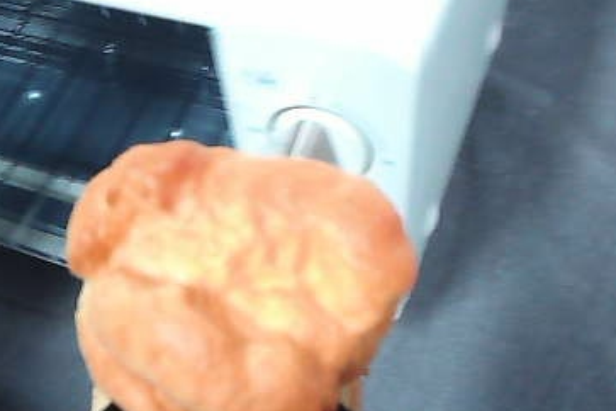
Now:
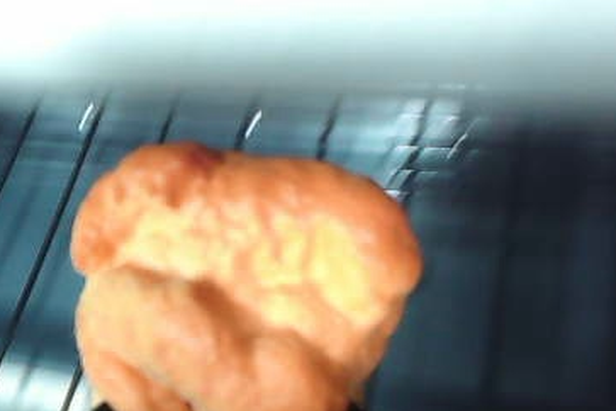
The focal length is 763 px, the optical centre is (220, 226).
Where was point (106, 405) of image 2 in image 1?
on the gripper
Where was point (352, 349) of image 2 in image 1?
moved
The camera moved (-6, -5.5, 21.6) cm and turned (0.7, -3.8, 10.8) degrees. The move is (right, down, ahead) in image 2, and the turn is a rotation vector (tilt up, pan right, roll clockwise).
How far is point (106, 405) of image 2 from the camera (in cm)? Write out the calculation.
Same point in image 1: it moves with the camera, so can't triangulate
Depth by eye ≈ 11.2 cm
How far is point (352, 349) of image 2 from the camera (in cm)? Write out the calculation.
Same point in image 1: it moved, so can't triangulate
Depth by eye ≈ 9.9 cm
